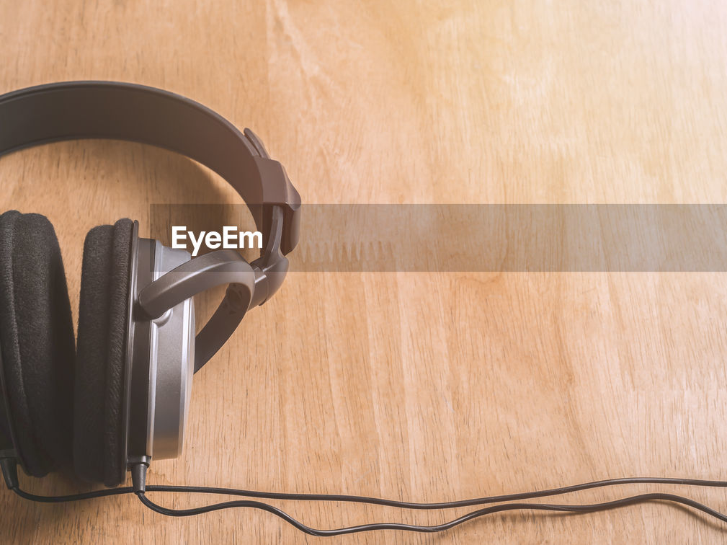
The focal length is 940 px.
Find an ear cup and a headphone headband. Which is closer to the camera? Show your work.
Ear cup: at (103, 354), depth ≈ 35.1 cm
Headphone headband: at (53, 126), depth ≈ 48.2 cm
Comparison: 35.1 < 48.2
Closer: ear cup
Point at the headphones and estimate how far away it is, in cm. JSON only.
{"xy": [116, 292], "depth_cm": 35.3}
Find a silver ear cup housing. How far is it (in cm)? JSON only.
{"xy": [163, 358], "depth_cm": 35.9}
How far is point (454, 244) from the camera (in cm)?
48.6
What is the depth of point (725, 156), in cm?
52.3
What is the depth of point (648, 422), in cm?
44.4
